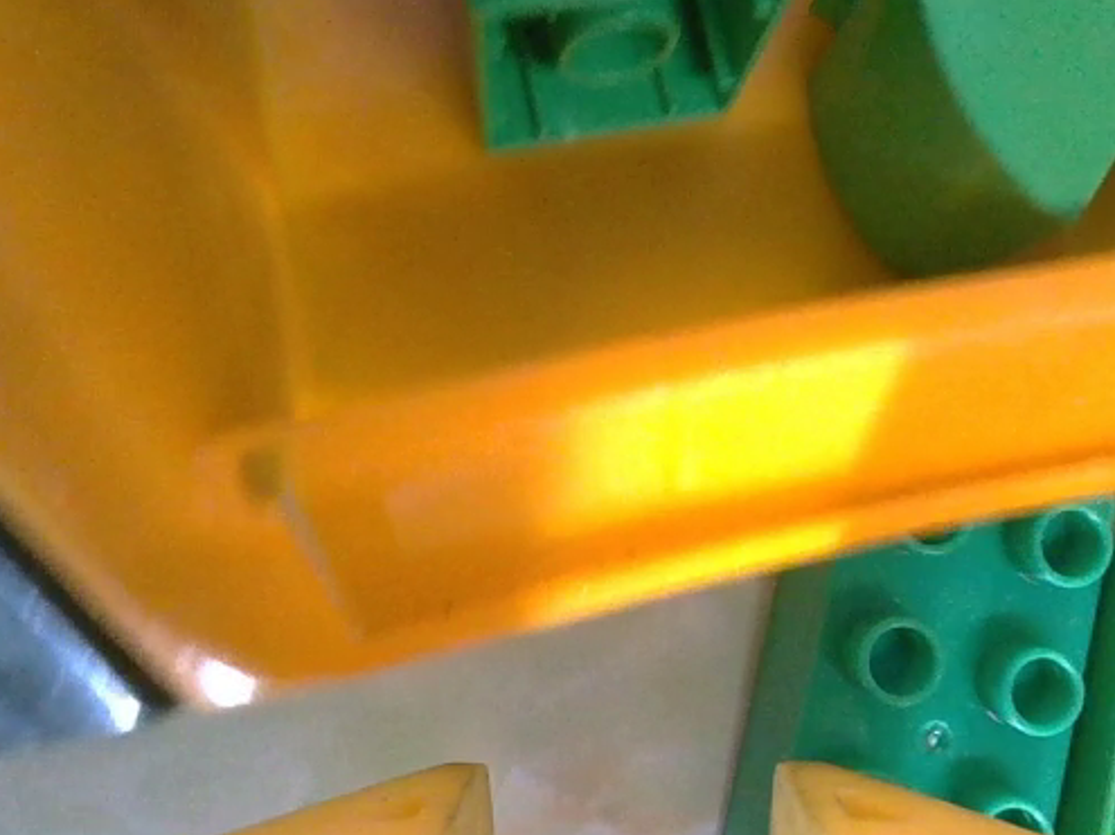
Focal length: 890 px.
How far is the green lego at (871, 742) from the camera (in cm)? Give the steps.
Real size ≈ 3.6 cm
Opposite edges: (745, 714), (1062, 785)
Size in pixels = √((1062 − 745)² + (785 − 714)²) = 325 px
Distance from the camera = focal length × real size / size in pixels = 890 × 3.6 / 325 = 9.9 cm
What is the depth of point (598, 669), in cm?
11.1
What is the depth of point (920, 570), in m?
0.10
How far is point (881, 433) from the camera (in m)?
0.07
